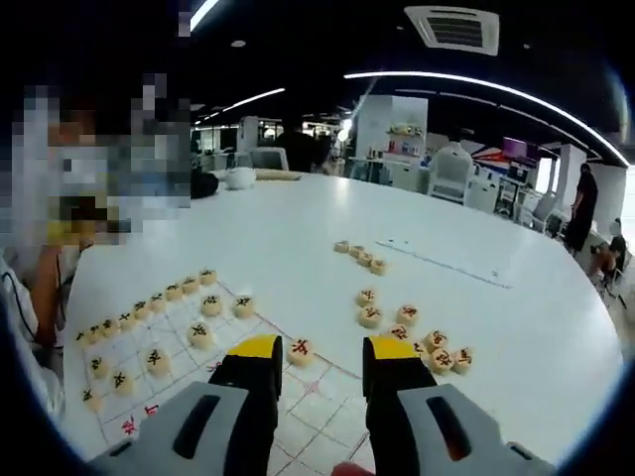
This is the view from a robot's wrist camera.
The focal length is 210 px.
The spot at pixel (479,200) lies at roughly 207.6cm from the camera.
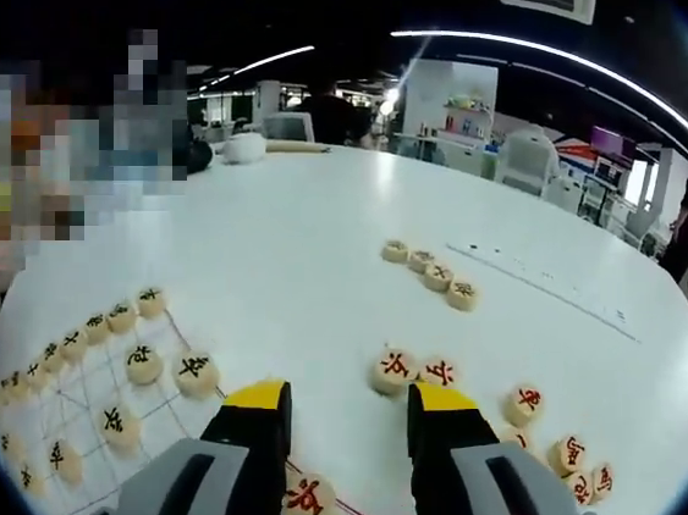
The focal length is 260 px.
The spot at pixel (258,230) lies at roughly 29.6cm from the camera.
